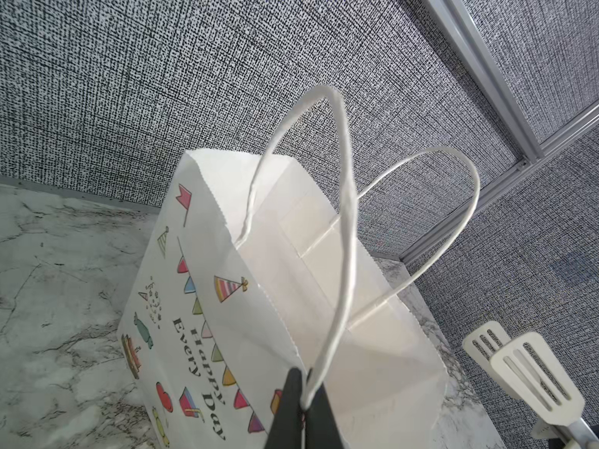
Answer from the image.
Please find the distance between the bag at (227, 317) and the gripper's fingertips. (Unit: inches) Answer in a sentence. The fingertips are 2.4 inches from the bag.
